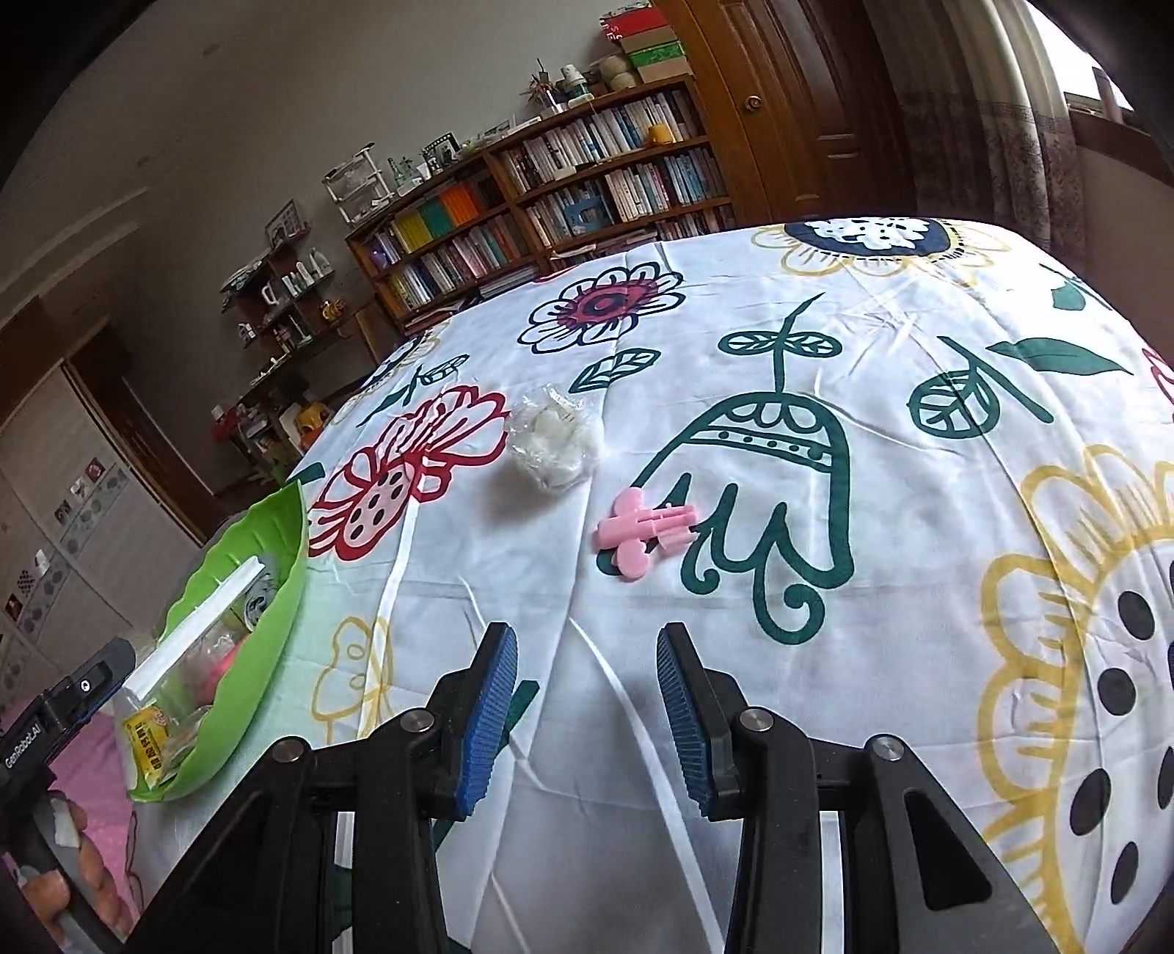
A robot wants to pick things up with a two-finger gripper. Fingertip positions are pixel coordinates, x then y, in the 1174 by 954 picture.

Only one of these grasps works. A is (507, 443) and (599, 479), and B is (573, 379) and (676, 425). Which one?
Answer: A

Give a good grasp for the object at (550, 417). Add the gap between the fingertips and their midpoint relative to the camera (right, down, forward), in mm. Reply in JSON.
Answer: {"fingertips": [[503, 484], [619, 415]], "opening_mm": 65, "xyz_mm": [-14, -32, 214]}

